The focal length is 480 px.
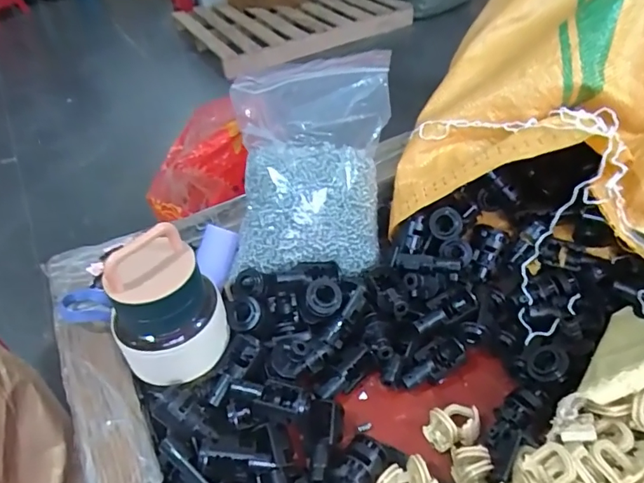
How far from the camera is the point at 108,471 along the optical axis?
1.042ft

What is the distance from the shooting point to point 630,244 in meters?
0.334

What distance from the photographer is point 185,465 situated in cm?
30.1

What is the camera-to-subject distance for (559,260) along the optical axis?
1.350ft

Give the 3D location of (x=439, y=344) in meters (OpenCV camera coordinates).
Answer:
(0.090, 0.078, 0.368)

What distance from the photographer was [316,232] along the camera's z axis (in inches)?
15.54

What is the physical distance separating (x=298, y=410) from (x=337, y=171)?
0.628 feet

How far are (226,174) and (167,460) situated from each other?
0.560 m

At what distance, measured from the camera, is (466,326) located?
1.165 ft

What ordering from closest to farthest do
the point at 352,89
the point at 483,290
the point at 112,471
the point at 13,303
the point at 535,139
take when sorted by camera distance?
the point at 112,471 < the point at 535,139 < the point at 483,290 < the point at 352,89 < the point at 13,303

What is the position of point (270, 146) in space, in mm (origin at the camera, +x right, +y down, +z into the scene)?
(-46, -84, 419)

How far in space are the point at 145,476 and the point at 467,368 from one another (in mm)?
240

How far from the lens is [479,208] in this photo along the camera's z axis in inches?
17.52

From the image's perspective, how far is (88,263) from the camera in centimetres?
45.7

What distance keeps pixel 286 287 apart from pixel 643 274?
0.269 metres

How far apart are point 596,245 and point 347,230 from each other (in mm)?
210

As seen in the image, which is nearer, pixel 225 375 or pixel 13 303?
pixel 225 375

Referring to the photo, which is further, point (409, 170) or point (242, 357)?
point (409, 170)

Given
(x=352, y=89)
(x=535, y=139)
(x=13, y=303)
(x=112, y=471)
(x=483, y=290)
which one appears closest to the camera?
(x=112, y=471)

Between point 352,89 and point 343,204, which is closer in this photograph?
point 343,204

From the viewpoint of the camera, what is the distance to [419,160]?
440 millimetres

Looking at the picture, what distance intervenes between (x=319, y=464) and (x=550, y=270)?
0.240m

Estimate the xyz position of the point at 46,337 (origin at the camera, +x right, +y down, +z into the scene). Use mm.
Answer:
(-787, 272, 1371)
